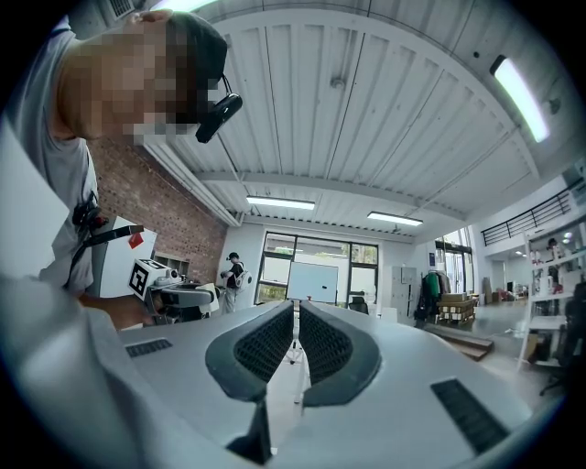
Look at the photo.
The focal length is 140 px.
Query: hey which is further back, the whiteboard located at (316, 281) or the point at (352, 200)
Result: The whiteboard located at (316, 281).
Query: Less than 3 m from the camera: is that where the point at (249, 151) is?
Result: Yes.
Query: Which of the point at (380, 280) or the point at (366, 159) is the shorter distance from the camera?
Result: The point at (366, 159).
